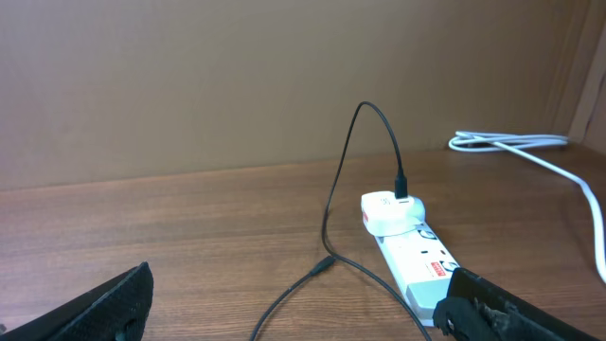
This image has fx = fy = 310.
1. Need depth of the spot at (315, 135) from the camera.
(A) 28.3 cm
(B) 136.1 cm
(C) 298.4 cm
(D) 62.1 cm
D
2. What is the distance between the spot at (186, 74) and the spot at (276, 216), measured point to point?
(A) 16.8 cm
(B) 112.5 cm
(C) 31.6 cm
(D) 59.6 cm
C
3. Checking: how far is the spot at (377, 193) from my camera right now?
(A) 17.7 cm
(B) 38.1 cm
B
4. Estimate how far from the lens the spot at (276, 216) is.
(A) 32.3 cm
(B) 66.5 cm
(C) 46.4 cm
C
5. Could you tell me how far apart the spot at (315, 135) and the spot at (62, 109) really are?
(A) 115.6 cm
(B) 49.2 cm
(C) 75.4 cm
(D) 177.1 cm
B
6. Camera-to-spot at (317, 34) range?
(A) 53.8 cm
(B) 97.1 cm
A
7. Please give distance of the spot at (377, 193) from the spot at (317, 34).
(A) 45.6 cm
(B) 65.6 cm
(C) 94.4 cm
(D) 31.7 cm
D
8. How far off is the spot at (205, 184) from whoever took this picture?
(A) 58.5 cm
(B) 213.2 cm
(C) 111.7 cm
(D) 30.6 cm
A
